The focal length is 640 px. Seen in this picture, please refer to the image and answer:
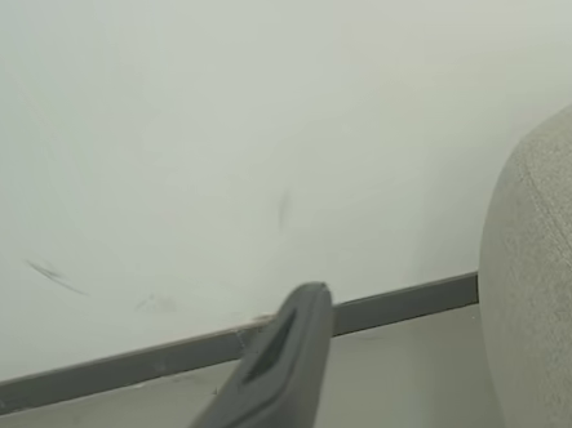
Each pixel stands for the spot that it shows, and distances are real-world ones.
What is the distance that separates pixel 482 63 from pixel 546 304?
15.02 inches

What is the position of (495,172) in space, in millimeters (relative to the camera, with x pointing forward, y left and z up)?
(678, -225, 47)

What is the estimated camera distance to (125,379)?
0.840 m

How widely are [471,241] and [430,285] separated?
7.7 cm

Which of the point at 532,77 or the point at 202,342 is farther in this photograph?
the point at 202,342

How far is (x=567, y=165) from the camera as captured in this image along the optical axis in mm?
332

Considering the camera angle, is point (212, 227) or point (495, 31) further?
point (212, 227)

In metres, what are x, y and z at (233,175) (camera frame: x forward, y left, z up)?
(0.696, 0.051, 0.038)

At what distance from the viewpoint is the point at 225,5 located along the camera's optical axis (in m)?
0.607

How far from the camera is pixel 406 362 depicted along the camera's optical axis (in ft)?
2.337

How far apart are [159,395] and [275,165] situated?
0.327 metres

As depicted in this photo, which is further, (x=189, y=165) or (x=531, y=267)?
(x=189, y=165)

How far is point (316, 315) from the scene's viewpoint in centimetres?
10.5

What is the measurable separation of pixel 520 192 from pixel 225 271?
0.456 m

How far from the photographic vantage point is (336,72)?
2.073ft

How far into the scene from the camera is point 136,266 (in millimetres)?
760

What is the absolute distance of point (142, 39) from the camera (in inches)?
24.72
